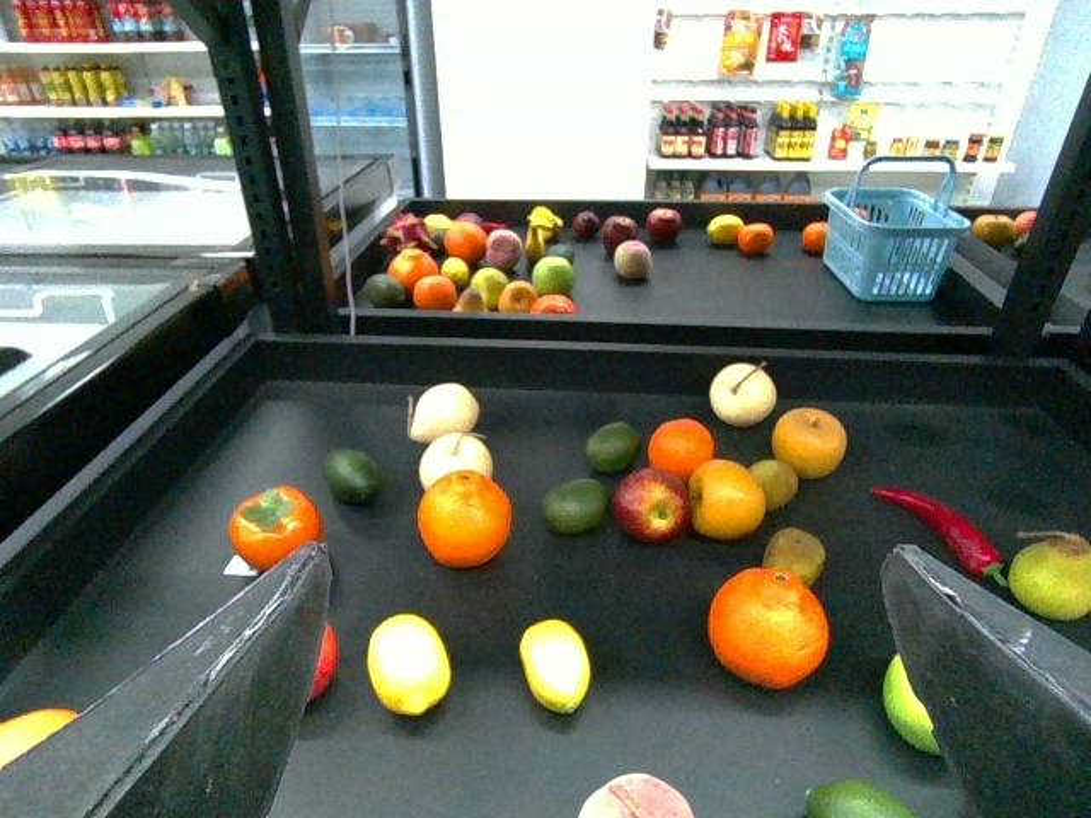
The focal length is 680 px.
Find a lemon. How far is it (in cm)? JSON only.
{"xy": [409, 662], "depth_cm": 54.9}
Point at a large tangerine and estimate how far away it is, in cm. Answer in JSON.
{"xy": [767, 626], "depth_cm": 55.3}
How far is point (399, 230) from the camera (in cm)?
155.7
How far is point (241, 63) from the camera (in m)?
0.840
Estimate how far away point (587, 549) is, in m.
0.729
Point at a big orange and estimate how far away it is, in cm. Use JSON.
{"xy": [462, 515], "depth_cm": 67.1}
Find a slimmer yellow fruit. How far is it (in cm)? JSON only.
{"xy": [556, 665], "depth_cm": 56.2}
